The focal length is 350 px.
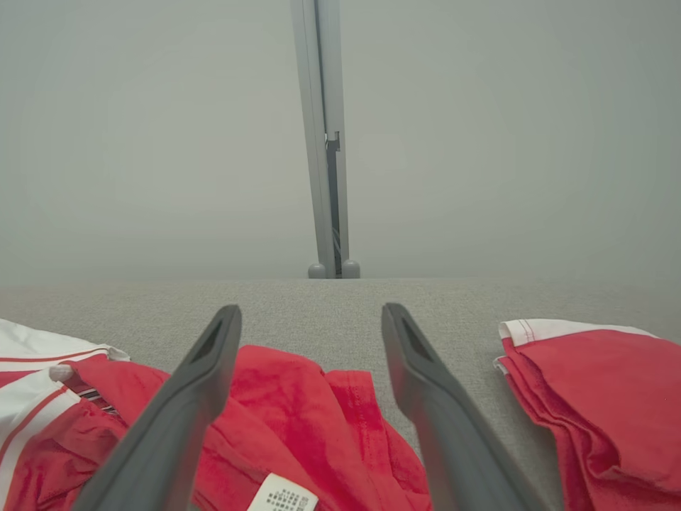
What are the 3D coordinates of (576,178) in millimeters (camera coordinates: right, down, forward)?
(411, -134, 661)

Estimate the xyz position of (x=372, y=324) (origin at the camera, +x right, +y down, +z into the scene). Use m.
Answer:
(0.031, 0.070, 0.356)

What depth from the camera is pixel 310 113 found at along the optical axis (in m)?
0.637

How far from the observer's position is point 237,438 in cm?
17.3

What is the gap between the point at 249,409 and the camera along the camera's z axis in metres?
0.206

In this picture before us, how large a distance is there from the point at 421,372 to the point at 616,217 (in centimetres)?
78.1

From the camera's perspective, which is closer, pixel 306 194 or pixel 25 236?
pixel 306 194

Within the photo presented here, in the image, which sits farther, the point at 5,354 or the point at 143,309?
the point at 143,309

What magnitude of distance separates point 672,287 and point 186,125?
3.280 ft

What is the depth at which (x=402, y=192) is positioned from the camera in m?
0.696

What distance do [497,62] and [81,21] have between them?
0.695 meters

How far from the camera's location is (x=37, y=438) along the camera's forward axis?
0.185 meters

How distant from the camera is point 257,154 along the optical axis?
668 mm

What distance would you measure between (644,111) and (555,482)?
25.50 inches

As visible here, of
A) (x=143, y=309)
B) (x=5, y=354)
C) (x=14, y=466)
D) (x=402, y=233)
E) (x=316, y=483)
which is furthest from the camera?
(x=402, y=233)

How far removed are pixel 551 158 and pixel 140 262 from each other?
86.7 centimetres

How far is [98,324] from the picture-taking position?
0.375m

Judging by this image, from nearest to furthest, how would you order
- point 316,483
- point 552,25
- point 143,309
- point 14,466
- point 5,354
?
point 316,483
point 14,466
point 5,354
point 143,309
point 552,25

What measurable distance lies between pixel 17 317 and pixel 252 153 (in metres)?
0.453

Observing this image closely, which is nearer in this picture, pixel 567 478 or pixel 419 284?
pixel 567 478

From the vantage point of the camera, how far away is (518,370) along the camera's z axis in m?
0.253

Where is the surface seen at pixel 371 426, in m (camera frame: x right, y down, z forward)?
(0.019, 0.107, 0.215)

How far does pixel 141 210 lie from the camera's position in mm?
732
